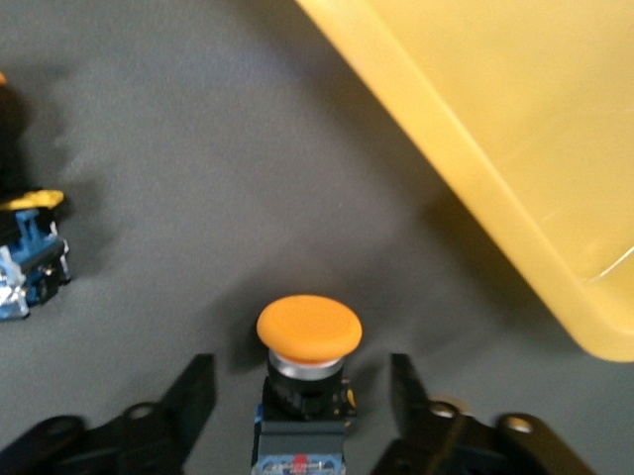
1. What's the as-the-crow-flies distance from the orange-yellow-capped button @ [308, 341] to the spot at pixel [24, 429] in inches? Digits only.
5.3
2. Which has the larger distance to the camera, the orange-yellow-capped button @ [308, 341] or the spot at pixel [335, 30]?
orange-yellow-capped button @ [308, 341]
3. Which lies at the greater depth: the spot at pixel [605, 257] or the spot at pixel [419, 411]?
spot at pixel [605, 257]
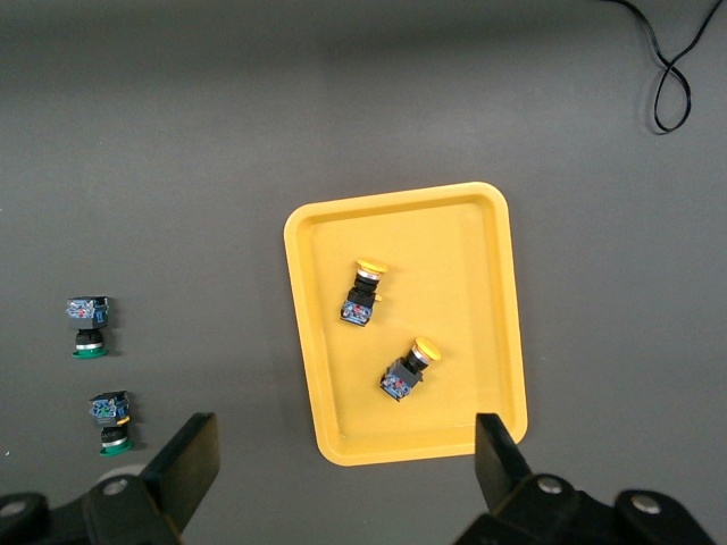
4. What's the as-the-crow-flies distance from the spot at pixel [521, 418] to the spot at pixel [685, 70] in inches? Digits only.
17.6
